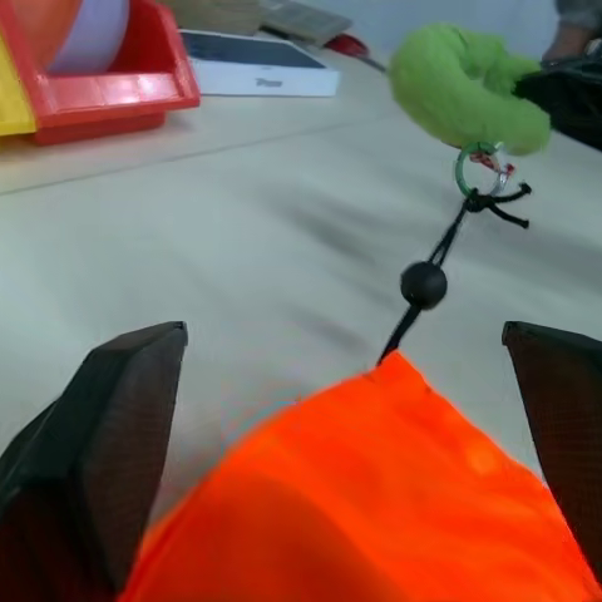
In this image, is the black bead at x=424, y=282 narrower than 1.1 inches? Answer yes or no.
yes
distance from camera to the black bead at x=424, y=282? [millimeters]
Close to 173 millimeters.
